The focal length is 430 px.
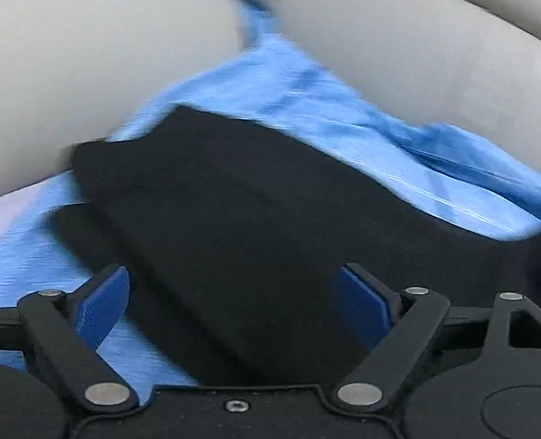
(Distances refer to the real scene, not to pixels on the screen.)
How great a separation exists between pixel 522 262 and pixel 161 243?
301 mm

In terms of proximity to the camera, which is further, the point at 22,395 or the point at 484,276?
the point at 484,276

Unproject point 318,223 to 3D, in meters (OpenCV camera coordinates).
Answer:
(0.033, 0.003, 0.298)

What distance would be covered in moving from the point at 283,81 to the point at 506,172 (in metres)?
0.325

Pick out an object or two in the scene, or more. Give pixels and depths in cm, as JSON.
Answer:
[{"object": "pants", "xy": [267, 218], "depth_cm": 28.1}]

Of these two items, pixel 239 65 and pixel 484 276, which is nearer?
pixel 484 276

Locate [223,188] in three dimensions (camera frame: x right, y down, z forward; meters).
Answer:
(-0.031, -0.021, 0.284)

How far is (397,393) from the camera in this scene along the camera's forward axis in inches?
2.53

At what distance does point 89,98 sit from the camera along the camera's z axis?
308 millimetres

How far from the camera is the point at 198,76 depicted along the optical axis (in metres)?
0.432

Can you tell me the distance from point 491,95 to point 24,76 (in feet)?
1.824

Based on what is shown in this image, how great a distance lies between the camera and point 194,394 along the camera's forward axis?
0.065 m

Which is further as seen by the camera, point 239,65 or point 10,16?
point 239,65

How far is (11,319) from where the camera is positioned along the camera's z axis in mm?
83

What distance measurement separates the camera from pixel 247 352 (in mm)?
202

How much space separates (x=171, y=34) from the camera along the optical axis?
1.328 feet

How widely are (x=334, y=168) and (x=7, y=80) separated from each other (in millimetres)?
254

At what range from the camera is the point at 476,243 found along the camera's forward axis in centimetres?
34.0
